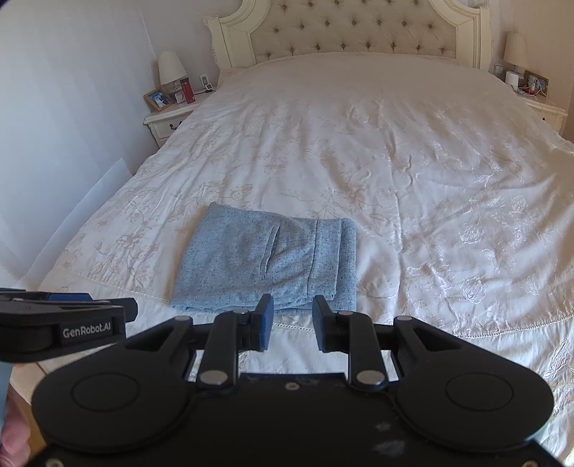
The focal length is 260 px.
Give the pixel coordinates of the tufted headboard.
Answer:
(355,36)

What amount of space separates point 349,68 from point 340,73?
9.6cm

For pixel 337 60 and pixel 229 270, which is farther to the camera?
pixel 337 60

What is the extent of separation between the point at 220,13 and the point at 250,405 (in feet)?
7.04

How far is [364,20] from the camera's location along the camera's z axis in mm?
1256

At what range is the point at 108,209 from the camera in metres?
0.72

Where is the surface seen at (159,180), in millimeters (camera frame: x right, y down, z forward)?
(-440, -180, 785)

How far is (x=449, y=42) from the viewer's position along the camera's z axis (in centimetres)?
121.0

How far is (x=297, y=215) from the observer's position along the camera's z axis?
0.56m

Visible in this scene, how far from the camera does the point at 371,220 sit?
1.728 ft

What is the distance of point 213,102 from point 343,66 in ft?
2.45

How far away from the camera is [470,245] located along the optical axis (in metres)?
0.44

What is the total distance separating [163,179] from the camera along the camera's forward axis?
785 millimetres

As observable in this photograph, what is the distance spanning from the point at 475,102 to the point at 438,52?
2.610 ft

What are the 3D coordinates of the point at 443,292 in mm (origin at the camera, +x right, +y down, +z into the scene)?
(250, 94, 390)

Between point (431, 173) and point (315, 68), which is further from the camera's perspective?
point (315, 68)

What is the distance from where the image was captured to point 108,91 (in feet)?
4.25

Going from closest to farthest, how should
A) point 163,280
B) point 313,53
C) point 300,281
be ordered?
1. point 300,281
2. point 163,280
3. point 313,53
